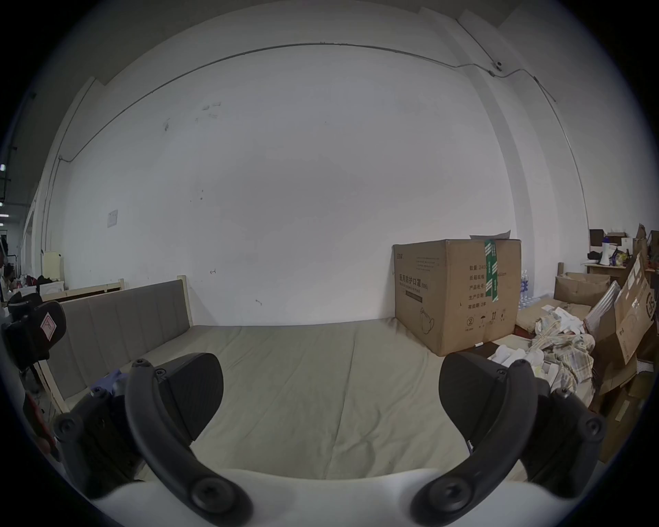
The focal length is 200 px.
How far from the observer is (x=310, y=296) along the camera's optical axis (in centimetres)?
125.3

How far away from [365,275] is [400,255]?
0.27m

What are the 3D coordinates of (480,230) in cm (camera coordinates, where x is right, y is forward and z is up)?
(124.7, 127.8, 27.8)

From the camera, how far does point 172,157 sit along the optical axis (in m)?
1.15

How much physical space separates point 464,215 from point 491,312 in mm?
899

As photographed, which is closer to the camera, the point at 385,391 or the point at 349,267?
the point at 385,391

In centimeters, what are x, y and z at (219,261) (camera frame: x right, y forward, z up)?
(-75.8, 121.4, 1.8)

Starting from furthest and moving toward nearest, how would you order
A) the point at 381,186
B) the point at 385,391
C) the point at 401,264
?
1. the point at 381,186
2. the point at 401,264
3. the point at 385,391

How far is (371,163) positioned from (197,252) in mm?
1388

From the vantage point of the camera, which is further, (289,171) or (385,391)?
(289,171)

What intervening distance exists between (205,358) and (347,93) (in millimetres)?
1838

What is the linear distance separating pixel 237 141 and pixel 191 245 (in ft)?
2.79

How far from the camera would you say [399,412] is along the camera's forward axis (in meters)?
0.42

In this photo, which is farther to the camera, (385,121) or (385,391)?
(385,121)

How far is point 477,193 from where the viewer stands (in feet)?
4.14

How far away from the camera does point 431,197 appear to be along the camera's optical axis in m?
1.25

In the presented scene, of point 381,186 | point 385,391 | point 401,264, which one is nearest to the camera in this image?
point 385,391

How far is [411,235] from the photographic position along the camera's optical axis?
1.26 meters

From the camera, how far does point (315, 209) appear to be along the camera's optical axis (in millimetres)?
1230

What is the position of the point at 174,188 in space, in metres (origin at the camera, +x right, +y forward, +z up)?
(-1.245, 1.166, 0.608)

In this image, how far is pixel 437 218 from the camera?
1.26 meters

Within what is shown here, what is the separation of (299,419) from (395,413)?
26.7cm

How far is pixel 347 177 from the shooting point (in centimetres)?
122.8
